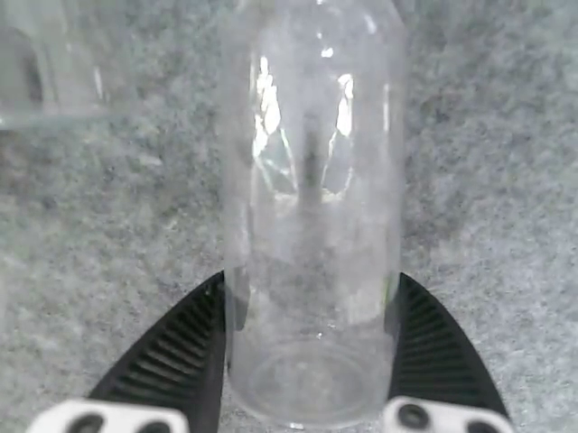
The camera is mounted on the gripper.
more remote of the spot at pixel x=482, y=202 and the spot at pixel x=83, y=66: the spot at pixel x=482, y=202
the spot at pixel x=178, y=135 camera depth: 12.0 cm
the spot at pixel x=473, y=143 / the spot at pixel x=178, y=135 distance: 8.9 cm
